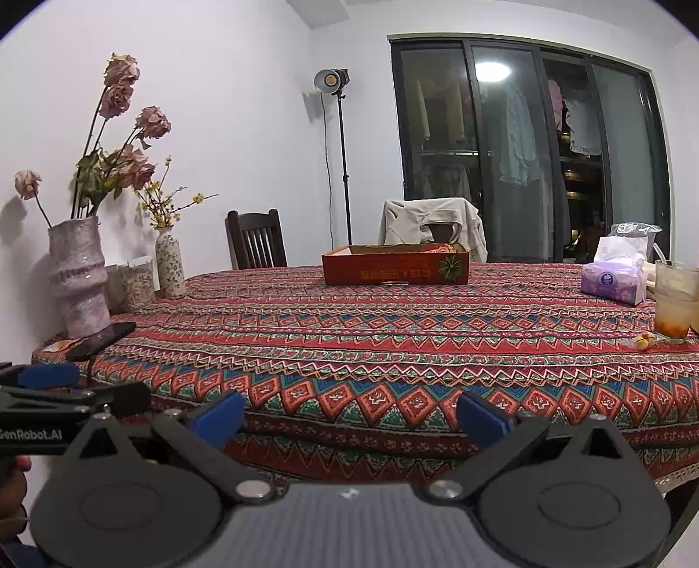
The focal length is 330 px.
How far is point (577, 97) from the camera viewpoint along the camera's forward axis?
7.130ft

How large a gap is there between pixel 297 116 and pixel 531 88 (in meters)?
1.772

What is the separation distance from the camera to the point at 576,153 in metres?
2.409

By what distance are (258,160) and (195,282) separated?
2.522 feet

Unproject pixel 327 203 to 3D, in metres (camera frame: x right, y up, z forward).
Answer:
(-0.145, 0.549, 2.169)

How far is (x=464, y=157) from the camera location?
2.190m

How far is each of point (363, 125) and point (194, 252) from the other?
1579mm

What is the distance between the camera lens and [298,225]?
181.9cm

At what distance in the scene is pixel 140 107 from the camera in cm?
74.9

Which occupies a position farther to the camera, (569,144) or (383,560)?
(569,144)

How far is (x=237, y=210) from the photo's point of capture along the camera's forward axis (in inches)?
50.98

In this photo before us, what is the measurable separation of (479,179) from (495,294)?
6.292ft

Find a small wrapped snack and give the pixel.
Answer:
(642, 339)

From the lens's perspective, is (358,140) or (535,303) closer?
(535,303)

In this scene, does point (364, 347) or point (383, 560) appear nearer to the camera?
point (383, 560)

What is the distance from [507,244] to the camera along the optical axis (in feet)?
7.280

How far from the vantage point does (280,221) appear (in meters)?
1.635

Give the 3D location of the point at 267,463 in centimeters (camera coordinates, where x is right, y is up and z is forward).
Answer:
(-8.0, -17.1, 27.3)
